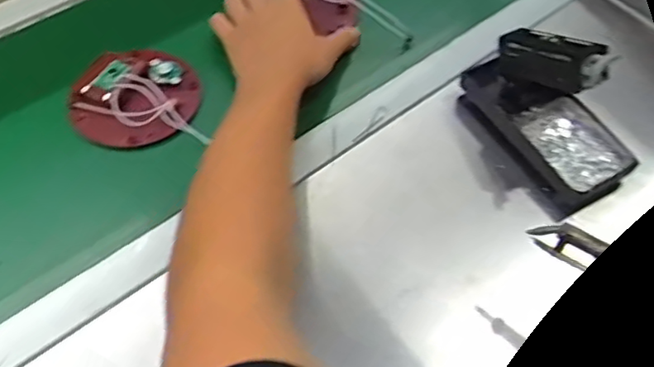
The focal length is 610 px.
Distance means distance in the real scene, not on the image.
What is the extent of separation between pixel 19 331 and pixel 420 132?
0.375 m

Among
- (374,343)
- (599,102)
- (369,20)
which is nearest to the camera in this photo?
(599,102)

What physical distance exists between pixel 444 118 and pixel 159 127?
26.7 centimetres

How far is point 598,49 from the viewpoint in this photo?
1.580ft

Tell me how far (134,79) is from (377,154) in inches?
9.35

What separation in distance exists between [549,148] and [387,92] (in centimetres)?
15.9

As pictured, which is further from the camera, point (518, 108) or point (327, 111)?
point (327, 111)

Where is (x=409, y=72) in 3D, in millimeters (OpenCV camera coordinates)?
(81, -109, 600)

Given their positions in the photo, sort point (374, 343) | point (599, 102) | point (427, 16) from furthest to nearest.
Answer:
point (427, 16), point (374, 343), point (599, 102)

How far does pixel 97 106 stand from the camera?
578 mm

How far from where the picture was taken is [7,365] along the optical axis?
457 mm

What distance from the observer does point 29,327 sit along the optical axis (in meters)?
0.468

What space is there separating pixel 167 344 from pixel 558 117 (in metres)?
0.418

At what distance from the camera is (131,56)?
0.617 meters

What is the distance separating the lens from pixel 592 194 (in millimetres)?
519

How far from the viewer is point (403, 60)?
0.651 m

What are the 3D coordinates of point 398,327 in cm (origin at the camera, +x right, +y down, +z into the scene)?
(8.3, 16.6, 70.6)

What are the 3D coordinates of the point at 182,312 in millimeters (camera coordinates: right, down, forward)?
(-80, 71, 339)

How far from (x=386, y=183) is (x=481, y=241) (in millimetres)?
124

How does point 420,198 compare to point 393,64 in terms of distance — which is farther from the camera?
point 393,64

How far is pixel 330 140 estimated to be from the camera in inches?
23.66

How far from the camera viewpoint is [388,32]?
2.092ft

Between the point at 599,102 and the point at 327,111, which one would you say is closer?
the point at 599,102
